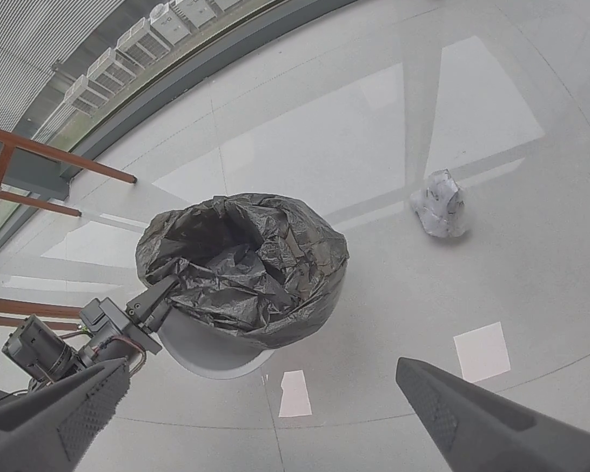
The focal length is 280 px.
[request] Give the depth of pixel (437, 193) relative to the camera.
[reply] 41.1 centimeters
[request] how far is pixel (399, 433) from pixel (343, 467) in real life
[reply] 13.1 centimeters
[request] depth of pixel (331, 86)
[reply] 57.6 centimeters
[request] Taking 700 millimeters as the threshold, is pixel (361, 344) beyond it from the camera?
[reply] no
